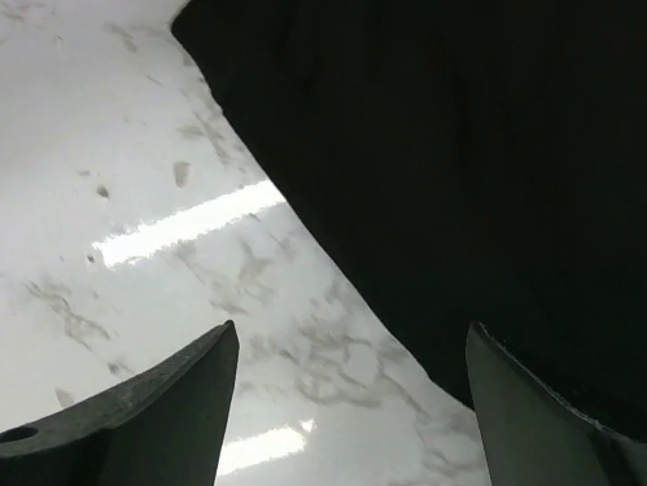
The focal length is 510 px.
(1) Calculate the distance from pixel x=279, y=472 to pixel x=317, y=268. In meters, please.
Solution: 0.083 m.
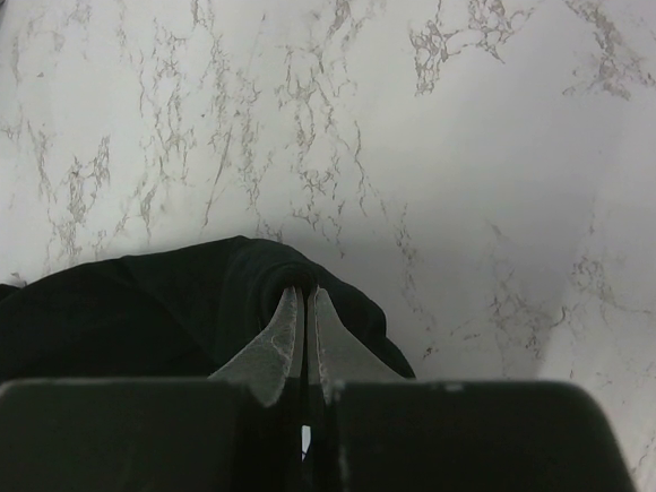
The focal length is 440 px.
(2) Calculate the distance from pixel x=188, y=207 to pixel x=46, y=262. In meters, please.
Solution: 0.198 m.
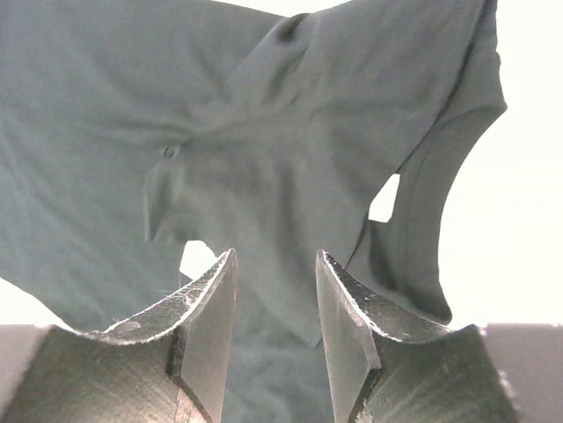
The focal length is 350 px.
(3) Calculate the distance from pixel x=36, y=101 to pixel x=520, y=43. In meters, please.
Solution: 0.431 m.
